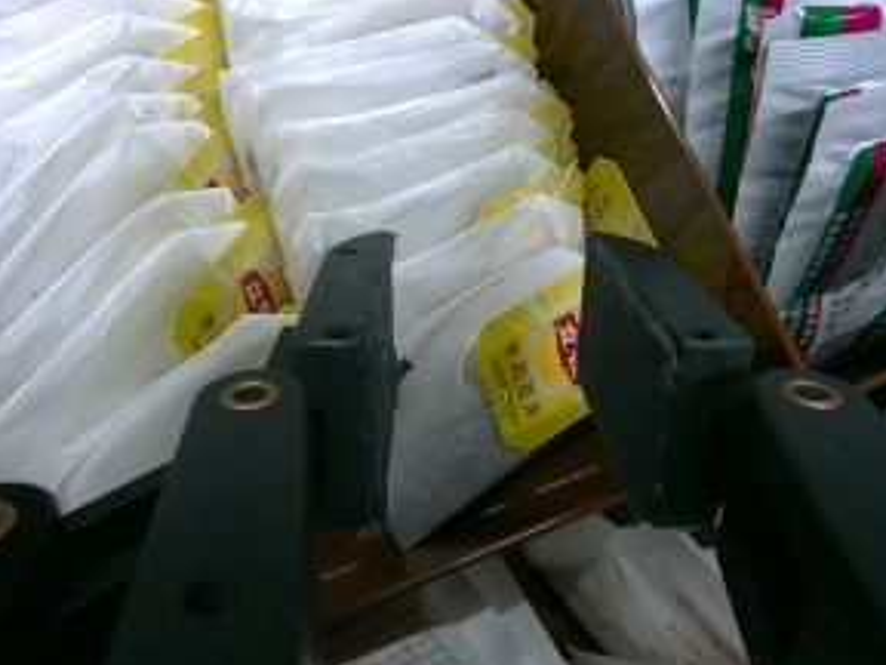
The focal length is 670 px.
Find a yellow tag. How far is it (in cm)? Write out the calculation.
Pixel: (527, 349)
Opposite edges: (528, 304), (532, 449)
Apparent size = sqrt((532 - 528)^2 + (449 - 304)^2) = 145 px
Actual size: about 2.5 cm
Distance = focal length * actual size / apparent size = 670 * 2.5 / 145 = 11.6 cm
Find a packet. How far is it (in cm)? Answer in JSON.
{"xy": [810, 69], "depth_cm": 10.3}
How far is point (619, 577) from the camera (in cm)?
10.2
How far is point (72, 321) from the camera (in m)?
0.104
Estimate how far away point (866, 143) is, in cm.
10.4
